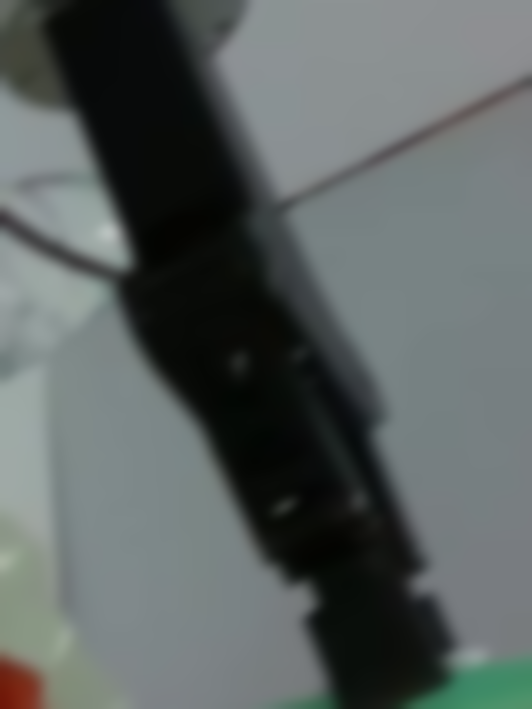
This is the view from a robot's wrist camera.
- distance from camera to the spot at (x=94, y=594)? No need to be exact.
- 0.76 meters
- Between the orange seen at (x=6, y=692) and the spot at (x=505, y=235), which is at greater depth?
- The spot at (x=505, y=235)
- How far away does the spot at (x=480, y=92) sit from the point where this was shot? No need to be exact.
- 0.93 meters
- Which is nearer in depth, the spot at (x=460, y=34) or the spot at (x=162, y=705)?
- The spot at (x=162, y=705)
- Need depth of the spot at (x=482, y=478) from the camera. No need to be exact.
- 0.70 meters
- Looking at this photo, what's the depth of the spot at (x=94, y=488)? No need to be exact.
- 0.83 meters
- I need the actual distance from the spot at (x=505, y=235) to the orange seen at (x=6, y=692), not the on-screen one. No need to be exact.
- 0.46 meters
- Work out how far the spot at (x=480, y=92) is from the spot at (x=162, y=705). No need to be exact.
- 0.43 meters
